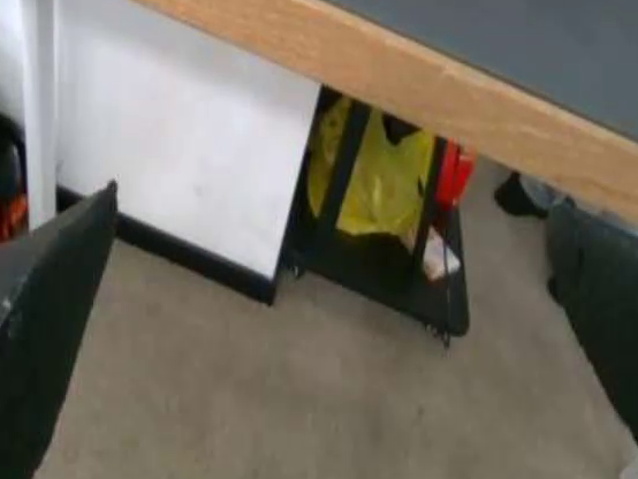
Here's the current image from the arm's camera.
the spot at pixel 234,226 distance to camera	46 in
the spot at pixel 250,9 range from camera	8 in
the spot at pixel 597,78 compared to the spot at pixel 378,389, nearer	the spot at pixel 597,78
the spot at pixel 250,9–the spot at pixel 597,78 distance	6 in
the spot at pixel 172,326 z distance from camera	44 in
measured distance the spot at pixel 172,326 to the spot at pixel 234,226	8 in
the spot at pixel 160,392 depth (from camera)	41 in
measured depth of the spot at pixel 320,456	41 in
